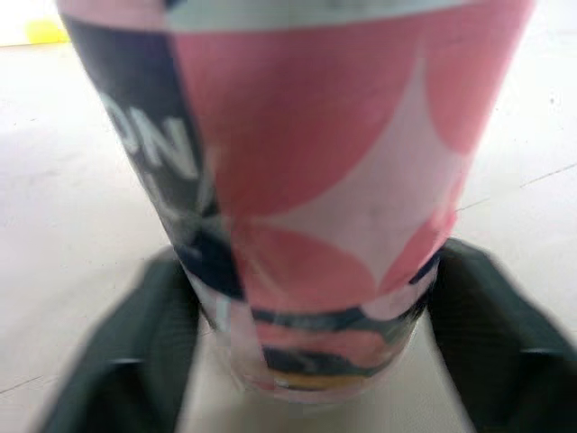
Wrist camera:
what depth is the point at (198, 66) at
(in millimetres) 42 millimetres.
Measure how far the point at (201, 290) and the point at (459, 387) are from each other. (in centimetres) 5.3 centimetres.
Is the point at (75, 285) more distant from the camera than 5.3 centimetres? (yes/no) Yes.
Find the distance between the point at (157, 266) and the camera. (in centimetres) 7.4 centimetres.
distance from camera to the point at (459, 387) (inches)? 2.6 inches.
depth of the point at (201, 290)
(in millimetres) 67 millimetres.
